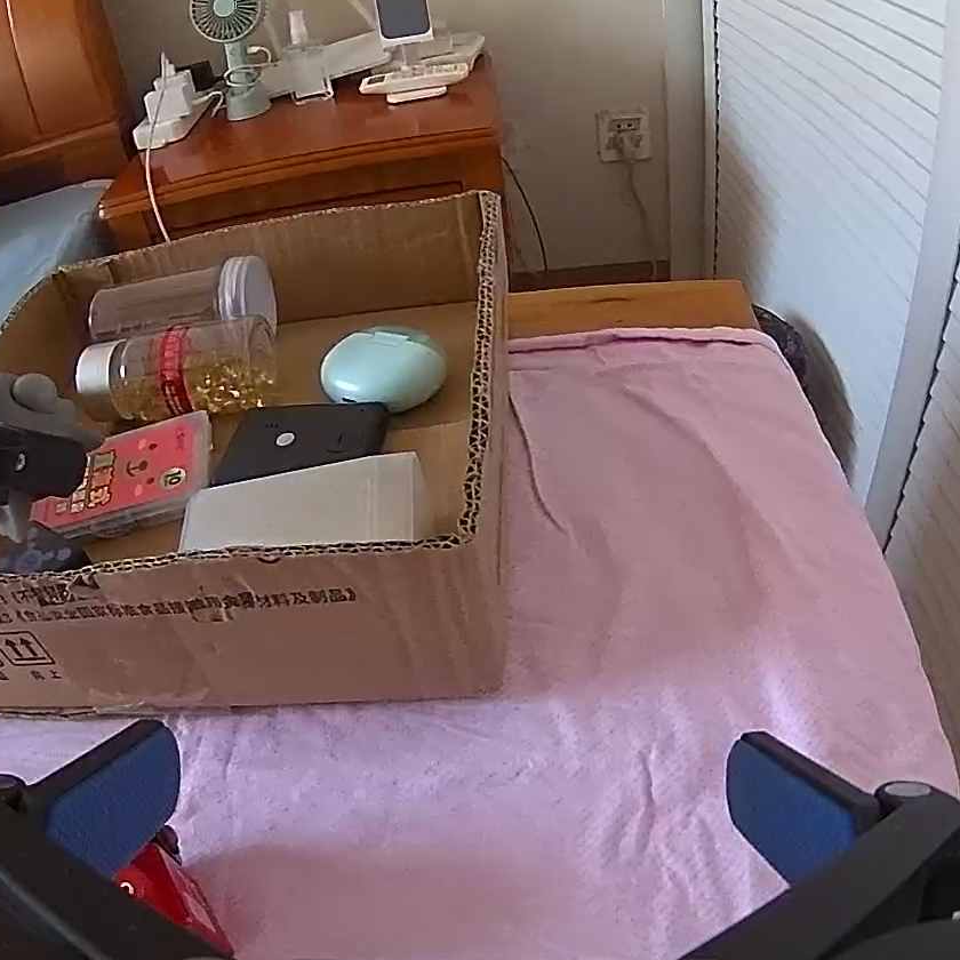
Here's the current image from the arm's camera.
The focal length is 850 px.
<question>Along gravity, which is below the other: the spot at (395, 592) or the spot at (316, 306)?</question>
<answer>the spot at (316, 306)</answer>
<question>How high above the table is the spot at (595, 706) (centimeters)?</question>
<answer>0.0 centimeters</answer>
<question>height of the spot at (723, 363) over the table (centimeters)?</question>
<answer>0.0 centimeters</answer>
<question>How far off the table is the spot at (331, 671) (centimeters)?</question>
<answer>2.6 centimeters</answer>
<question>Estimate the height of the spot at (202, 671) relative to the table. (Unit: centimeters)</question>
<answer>2.8 centimeters</answer>
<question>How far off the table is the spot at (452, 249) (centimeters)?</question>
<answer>4.0 centimeters</answer>
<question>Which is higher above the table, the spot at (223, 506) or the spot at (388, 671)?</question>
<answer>the spot at (223, 506)</answer>
